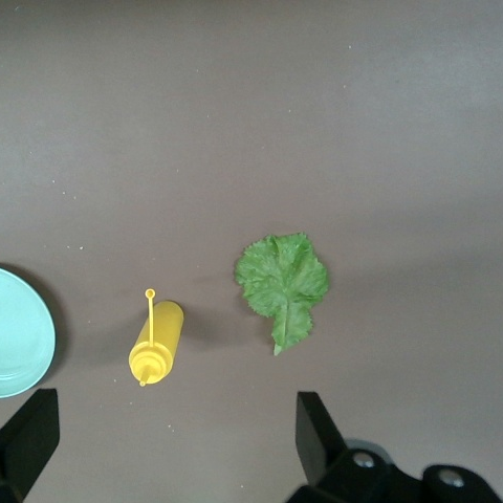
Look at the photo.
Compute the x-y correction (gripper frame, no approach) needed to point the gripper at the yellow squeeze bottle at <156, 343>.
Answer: left 1.0 inches, down 0.8 inches
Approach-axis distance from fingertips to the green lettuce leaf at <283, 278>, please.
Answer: 15.0 inches
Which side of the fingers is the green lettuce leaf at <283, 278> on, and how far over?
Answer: right 4.5 inches
